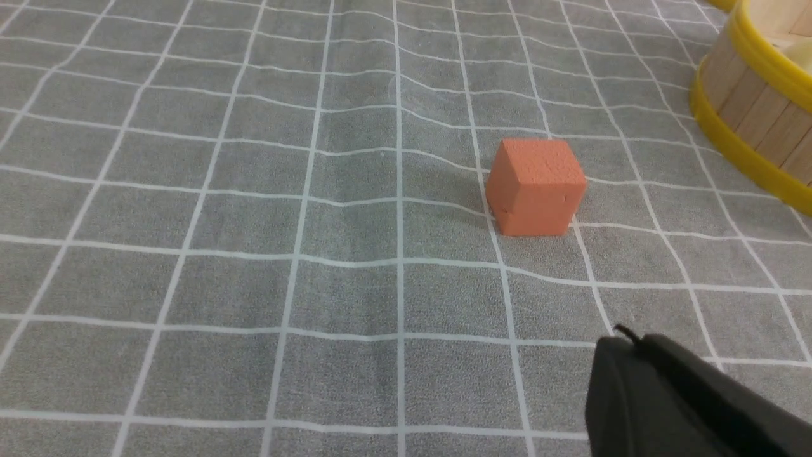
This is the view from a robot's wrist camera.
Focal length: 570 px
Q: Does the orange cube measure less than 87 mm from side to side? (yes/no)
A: Yes
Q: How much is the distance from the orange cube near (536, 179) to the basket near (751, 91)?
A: Estimated: 179 mm.
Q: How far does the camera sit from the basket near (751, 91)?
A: It's 349 mm away.
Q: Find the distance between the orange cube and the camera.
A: It's 268 mm away.
